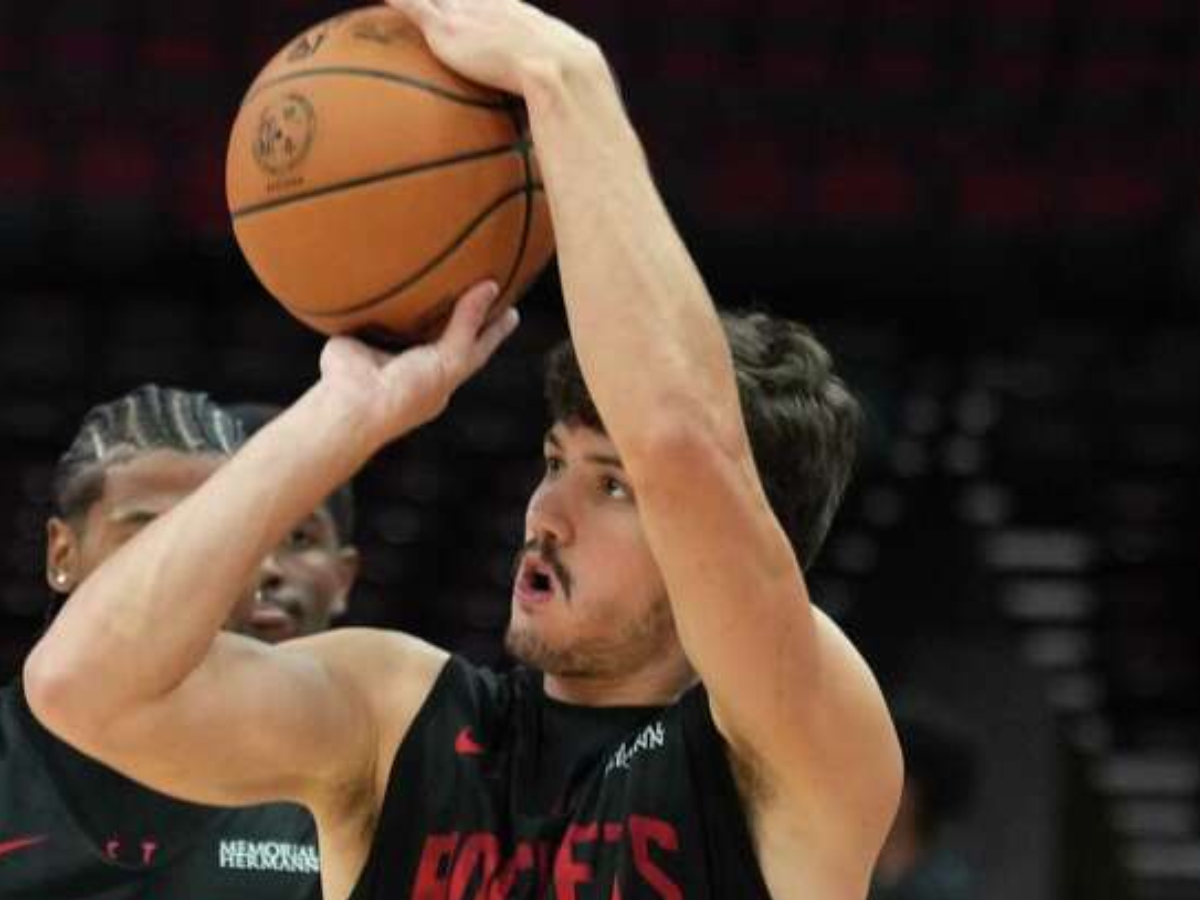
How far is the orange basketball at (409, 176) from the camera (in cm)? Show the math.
Opposite edges: (384, 6), (384, 346)
True size ≈ 28.6 cm
Apparent size = 346 - 6 = 340 px
Focal length ≈ 7190 px
Distance from the camera = focal length · true size / apparent size = 7190 · 28.6 / 340 = 604.8 cm
